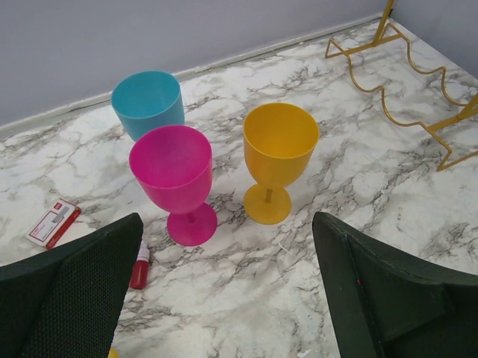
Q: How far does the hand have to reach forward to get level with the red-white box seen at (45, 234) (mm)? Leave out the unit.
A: 127
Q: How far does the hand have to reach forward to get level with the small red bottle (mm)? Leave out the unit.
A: 65
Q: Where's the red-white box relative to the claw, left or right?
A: left
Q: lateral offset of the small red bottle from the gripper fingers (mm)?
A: left: 123
